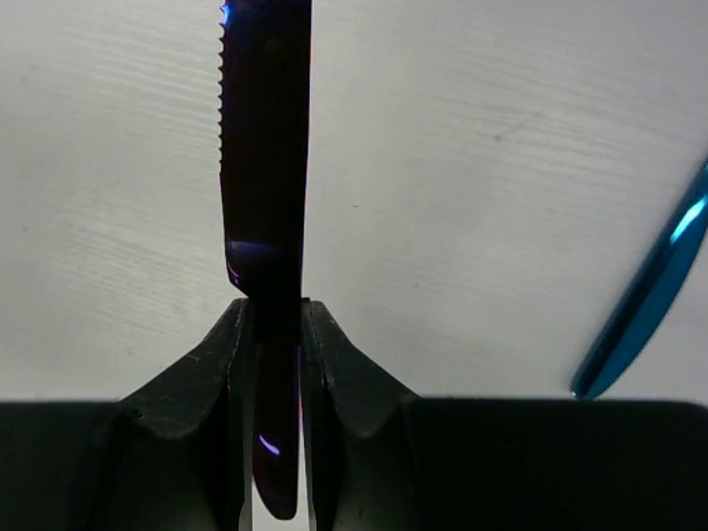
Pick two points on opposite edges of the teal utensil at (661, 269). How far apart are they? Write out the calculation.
Physical size ≈ 1.7 cm
Opposite edges: (645, 259), (683, 282)
Apparent size = √((683 - 645)² + (282 - 259)²) = 44 px
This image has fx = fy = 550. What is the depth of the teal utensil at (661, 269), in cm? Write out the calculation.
Depth = focal length × physical size / apparent size = 550 × 1.7 / 44 = 21.2 cm
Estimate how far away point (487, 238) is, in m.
0.226
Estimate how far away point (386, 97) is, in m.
0.219
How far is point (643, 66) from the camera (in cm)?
20.3
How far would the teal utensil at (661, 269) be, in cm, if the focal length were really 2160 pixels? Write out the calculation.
Depth = focal length × physical size / apparent size = 2160 × 1.7 / 44 = 83.5 cm
